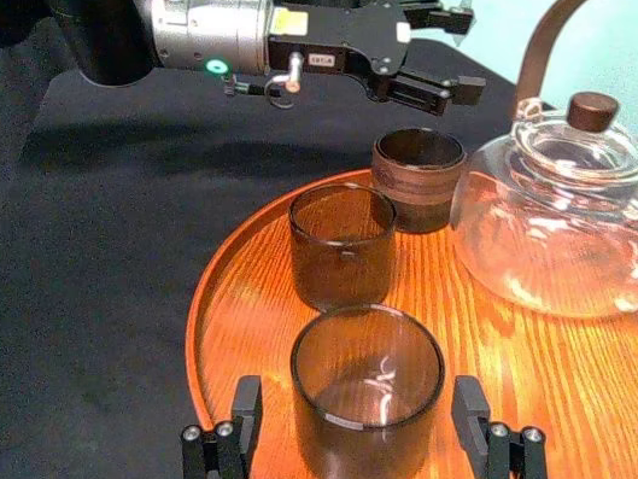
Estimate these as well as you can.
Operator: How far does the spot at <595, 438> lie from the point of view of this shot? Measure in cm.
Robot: Approximately 22.7cm.
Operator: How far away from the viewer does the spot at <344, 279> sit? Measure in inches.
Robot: Approximately 11.1in.
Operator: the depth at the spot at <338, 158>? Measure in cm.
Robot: Approximately 47.4cm.
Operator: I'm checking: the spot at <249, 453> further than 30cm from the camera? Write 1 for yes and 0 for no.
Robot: 0
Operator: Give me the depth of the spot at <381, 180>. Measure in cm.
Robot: Approximately 35.2cm.
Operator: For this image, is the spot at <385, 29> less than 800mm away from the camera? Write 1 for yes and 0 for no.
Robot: 1
